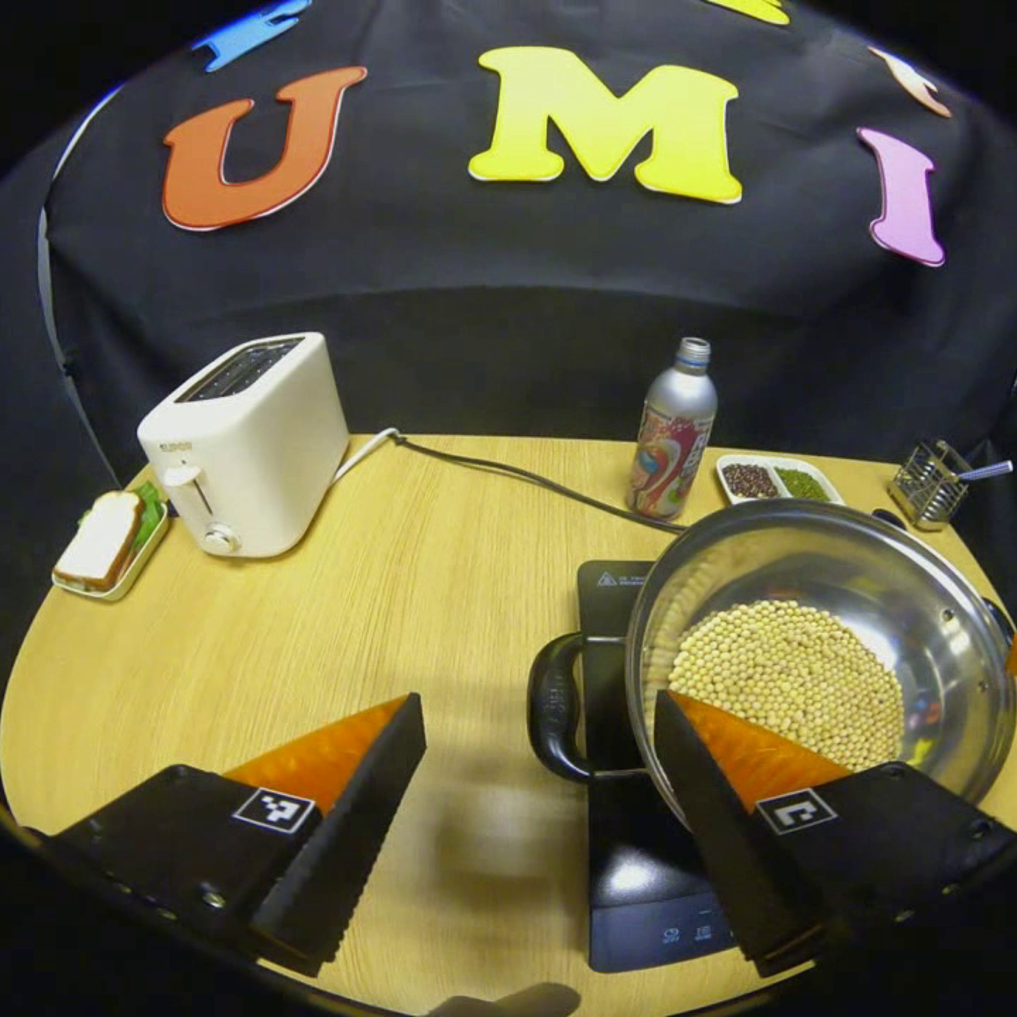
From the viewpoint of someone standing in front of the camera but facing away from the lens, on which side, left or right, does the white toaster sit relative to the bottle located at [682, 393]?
left
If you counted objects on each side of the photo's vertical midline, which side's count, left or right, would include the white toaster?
left
